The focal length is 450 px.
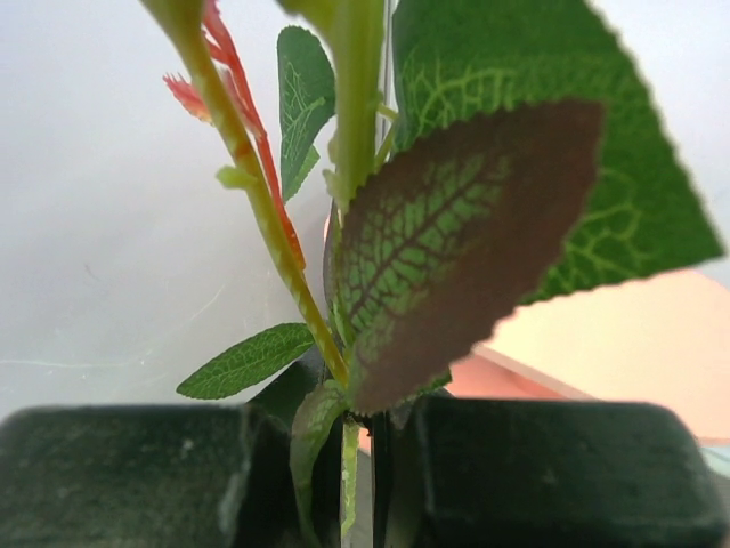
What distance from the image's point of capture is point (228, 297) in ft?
1.54

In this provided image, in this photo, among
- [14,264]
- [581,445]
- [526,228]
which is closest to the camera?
[581,445]

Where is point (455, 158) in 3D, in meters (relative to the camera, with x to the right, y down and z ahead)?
(0.012, -0.015, 0.058)

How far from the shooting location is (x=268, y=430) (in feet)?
0.13

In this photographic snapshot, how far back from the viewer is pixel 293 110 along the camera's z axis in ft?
0.39

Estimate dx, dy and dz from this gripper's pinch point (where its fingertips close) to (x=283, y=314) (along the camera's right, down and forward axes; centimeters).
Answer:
(-10.4, 3.1, 43.5)

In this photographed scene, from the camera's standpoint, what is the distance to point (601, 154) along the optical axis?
0.05 m

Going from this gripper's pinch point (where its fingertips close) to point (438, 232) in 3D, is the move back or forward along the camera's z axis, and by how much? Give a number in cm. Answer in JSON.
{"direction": "back", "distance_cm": 8.8}

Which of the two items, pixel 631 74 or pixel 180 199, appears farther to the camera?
pixel 180 199

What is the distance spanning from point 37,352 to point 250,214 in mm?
213

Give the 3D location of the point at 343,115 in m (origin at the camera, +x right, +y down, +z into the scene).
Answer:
(-0.004, -0.025, 0.071)

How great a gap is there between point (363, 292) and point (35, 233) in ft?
0.97

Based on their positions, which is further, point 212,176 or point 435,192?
point 212,176

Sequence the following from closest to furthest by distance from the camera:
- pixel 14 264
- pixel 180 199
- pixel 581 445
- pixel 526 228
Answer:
1. pixel 581 445
2. pixel 526 228
3. pixel 14 264
4. pixel 180 199

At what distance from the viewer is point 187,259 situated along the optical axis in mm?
399

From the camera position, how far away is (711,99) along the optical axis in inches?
15.95

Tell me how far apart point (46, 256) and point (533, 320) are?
1.180ft

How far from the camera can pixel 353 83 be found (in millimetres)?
68

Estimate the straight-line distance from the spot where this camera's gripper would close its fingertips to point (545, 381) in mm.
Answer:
241

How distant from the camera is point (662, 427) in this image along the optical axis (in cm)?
3.3

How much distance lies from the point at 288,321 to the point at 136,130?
1.093 feet

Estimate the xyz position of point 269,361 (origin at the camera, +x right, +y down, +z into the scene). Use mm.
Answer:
(-27, 24, 127)

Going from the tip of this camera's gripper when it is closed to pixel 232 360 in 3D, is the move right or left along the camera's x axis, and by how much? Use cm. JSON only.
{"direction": "left", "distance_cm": 3.5}

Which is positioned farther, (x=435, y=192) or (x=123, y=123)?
(x=123, y=123)

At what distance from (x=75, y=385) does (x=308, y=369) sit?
0.34 meters

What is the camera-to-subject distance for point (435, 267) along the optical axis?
0.06m
